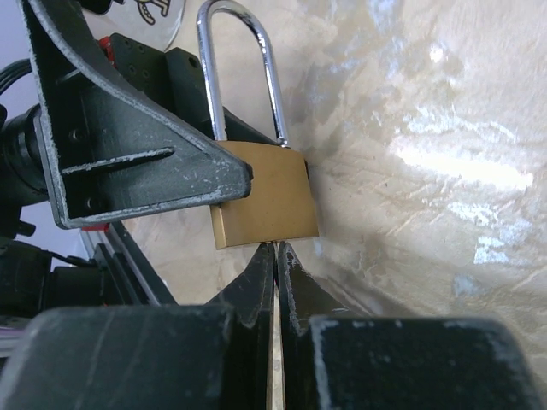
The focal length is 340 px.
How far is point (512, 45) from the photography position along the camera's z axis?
0.124 meters

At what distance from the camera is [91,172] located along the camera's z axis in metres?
0.144

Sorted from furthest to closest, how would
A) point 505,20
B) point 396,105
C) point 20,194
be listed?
point 20,194
point 396,105
point 505,20

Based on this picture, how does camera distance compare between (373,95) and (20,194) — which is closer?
(373,95)

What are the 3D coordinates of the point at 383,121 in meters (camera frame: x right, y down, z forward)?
(0.050, -0.043, 0.163)

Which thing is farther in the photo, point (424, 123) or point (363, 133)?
point (363, 133)

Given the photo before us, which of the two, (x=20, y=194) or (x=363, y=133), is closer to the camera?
(x=363, y=133)

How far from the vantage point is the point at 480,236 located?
0.122 metres

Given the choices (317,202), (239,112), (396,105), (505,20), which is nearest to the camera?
(505,20)

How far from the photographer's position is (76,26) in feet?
0.462

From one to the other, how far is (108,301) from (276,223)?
0.349 m

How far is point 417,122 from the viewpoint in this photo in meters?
0.148

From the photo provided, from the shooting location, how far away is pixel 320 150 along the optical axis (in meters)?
0.193

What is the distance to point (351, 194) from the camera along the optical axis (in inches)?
6.70

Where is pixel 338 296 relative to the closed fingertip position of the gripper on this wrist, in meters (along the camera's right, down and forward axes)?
(0.030, 0.025, 0.017)

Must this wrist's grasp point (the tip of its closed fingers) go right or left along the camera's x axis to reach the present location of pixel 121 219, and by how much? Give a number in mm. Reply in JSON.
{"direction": "left", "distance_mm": 64}

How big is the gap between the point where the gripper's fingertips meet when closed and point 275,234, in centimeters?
0.7

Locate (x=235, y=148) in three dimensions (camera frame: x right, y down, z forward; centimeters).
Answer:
(-1.9, -2.7, 14.4)

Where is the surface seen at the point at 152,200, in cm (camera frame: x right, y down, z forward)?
(-5.3, -0.4, 14.0)

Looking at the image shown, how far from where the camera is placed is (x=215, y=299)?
0.086 metres

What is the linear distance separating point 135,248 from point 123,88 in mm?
321

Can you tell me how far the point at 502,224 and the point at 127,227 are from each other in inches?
17.37

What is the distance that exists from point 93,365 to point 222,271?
224 mm

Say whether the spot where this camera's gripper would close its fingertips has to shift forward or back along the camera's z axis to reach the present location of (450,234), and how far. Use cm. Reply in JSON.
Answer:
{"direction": "back", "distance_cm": 2.0}

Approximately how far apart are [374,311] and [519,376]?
125mm

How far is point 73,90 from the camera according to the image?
0.145 meters

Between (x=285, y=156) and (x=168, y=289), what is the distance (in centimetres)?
21.3
